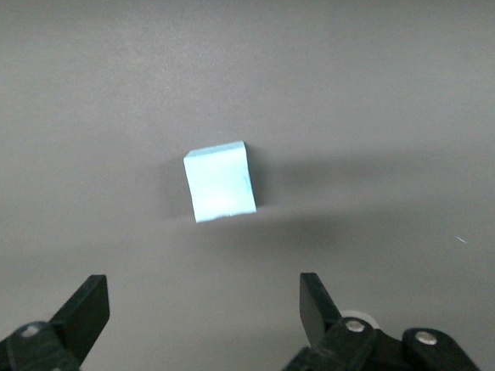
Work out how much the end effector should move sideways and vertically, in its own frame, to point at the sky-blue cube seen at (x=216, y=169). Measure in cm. 0.2 right; 5.1 up
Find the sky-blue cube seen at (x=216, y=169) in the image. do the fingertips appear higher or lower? lower
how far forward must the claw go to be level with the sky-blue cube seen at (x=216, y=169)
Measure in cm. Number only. 14.7
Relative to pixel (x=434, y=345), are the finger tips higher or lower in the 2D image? higher
